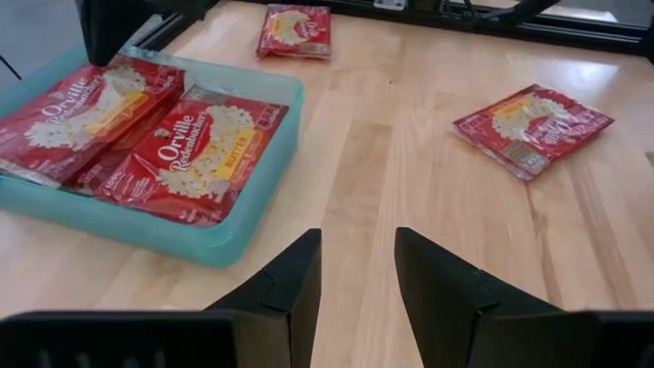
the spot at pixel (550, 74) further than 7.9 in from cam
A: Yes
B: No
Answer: A
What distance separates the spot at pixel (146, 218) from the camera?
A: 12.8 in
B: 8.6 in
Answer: B
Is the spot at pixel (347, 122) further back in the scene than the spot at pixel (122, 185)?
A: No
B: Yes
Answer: B
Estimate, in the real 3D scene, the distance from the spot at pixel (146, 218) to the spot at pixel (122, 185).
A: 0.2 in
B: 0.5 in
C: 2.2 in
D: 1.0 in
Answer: C
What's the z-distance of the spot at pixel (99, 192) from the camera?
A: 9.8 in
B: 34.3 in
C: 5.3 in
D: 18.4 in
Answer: A
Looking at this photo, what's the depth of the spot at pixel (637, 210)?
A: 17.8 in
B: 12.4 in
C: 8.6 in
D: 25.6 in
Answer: B
